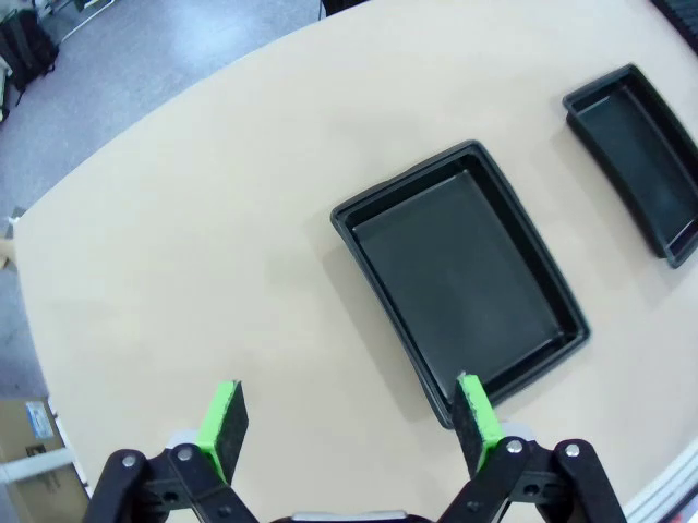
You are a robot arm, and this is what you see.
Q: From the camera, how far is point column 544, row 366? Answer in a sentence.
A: Looking through the camera, point column 544, row 366 is about 10.5in away.
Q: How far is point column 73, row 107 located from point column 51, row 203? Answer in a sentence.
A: Point column 51, row 203 lies at a distance from point column 73, row 107 of about 62.9in.
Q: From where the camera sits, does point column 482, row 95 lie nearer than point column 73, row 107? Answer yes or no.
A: yes
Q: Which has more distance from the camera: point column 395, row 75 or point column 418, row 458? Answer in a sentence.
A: Out of point column 418, row 458 and point column 395, row 75, the one further from the camera is point column 395, row 75.
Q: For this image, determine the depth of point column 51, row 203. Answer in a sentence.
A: The depth of point column 51, row 203 is 14.1in.
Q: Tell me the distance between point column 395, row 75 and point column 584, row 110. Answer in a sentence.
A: Point column 584, row 110 lies at a distance from point column 395, row 75 of about 7.7in.
